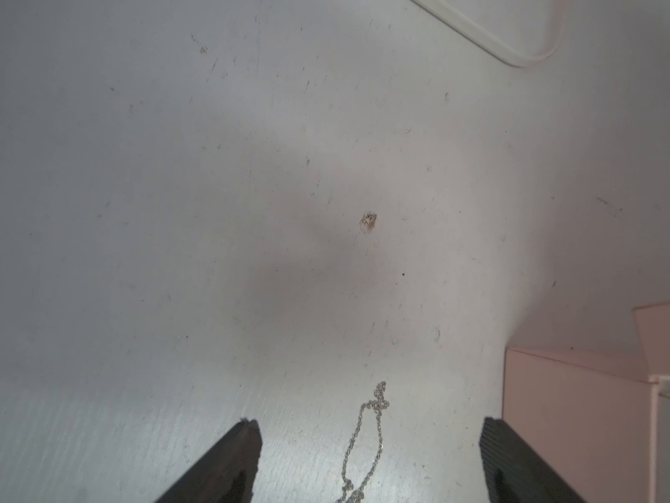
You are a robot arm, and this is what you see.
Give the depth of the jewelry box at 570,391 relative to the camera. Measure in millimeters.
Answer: 147 millimeters.
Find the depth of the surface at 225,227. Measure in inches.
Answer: 5.8 inches.
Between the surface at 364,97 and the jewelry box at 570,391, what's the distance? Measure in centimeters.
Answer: 19.6 centimeters.
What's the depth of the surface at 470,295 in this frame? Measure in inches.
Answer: 7.0 inches.
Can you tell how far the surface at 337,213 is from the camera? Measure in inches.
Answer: 6.4 inches.
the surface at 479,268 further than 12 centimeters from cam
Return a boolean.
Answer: True
